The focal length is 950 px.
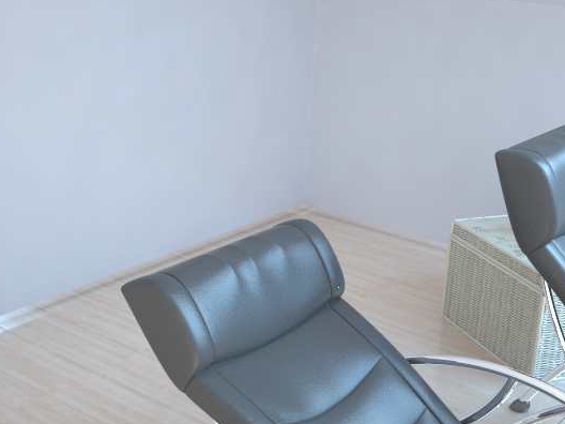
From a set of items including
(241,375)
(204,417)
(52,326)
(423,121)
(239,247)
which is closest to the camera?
(241,375)

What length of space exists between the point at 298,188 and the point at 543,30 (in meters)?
1.90

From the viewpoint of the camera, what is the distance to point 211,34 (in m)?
5.08

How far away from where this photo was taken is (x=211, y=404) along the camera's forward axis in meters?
2.51

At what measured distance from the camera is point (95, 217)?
4.72 meters

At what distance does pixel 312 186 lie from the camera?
612 centimetres

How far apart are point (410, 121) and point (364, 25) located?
642 millimetres

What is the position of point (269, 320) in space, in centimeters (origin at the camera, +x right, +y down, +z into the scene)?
(-4, 31, 278)

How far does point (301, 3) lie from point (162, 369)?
257 cm

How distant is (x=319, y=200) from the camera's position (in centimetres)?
612

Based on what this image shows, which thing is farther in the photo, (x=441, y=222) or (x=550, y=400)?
(x=441, y=222)

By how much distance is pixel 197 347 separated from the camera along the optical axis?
2.51 m

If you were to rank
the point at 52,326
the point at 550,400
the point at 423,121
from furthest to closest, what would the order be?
the point at 423,121, the point at 52,326, the point at 550,400

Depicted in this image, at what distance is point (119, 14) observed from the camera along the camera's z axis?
4.51 meters

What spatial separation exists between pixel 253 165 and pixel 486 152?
1.37 m

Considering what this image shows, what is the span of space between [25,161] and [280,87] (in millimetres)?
1893

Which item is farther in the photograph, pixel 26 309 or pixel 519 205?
pixel 26 309

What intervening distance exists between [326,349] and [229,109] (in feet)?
8.91

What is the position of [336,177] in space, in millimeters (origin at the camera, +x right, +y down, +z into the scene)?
(343, -221, 5994)

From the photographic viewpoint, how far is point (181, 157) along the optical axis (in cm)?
512

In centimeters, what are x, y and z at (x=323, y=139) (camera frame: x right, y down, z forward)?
(26, -46, 599)

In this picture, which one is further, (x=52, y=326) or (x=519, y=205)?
(x=52, y=326)

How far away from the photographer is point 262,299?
2.78 metres
